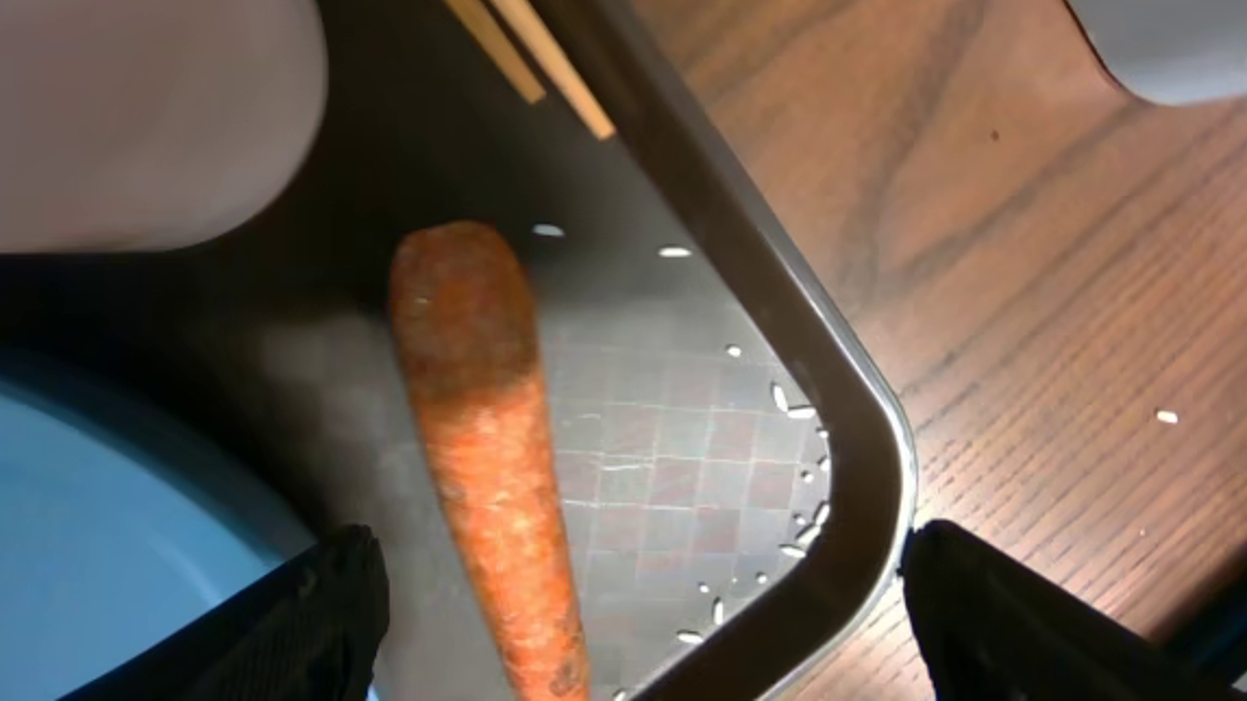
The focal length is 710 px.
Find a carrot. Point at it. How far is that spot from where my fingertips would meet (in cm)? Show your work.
Where the fingertips would meet: at (633, 560), depth: about 9.5 cm
Carrot: at (458, 288), depth: about 12.6 cm
Ahead = object depth - fingertip depth = 12.6 - 9.5 = 3.1 cm
Right of the fingertips: about -3.2 cm
Down from the fingertips: about -3.8 cm
Total distance = sqrt(ahead^2 + right^2 + down^2) = sqrt(3.1^2 + (-3.2)^2 + (-3.8)^2) = 5.9 cm
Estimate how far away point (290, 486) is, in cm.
15.4
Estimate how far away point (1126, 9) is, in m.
0.156
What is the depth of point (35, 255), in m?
0.136
